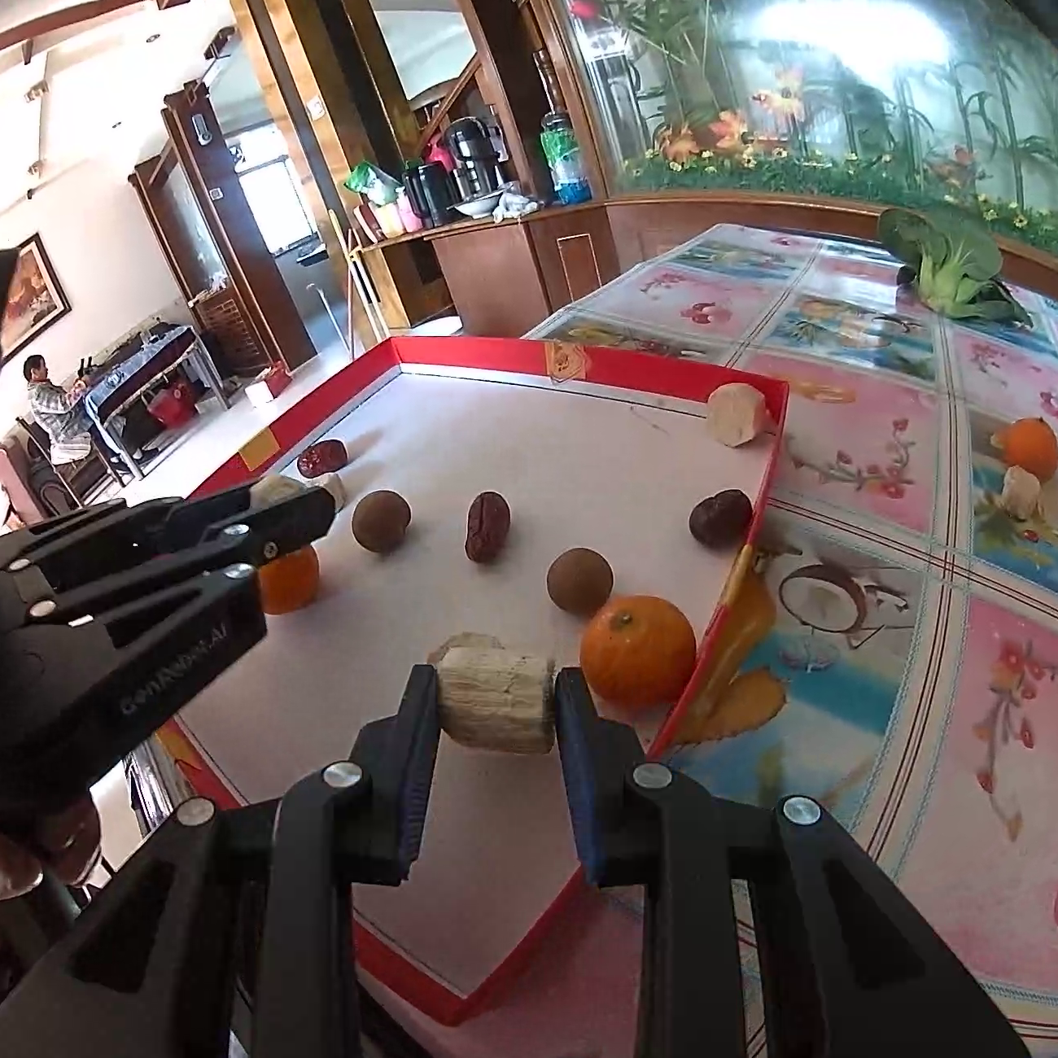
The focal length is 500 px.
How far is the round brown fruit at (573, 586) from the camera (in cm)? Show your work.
Physical size ≈ 2.1 cm
Opposite edges: (556, 605), (603, 557)
Apparent size = √((603 - 556)² + (605 - 557)²) = 67 px
Depth = focal length × physical size / apparent size = 500 × 2.1 / 67 = 15.7 cm
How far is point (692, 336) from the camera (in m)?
0.307
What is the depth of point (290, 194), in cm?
368.6
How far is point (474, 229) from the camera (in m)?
1.318
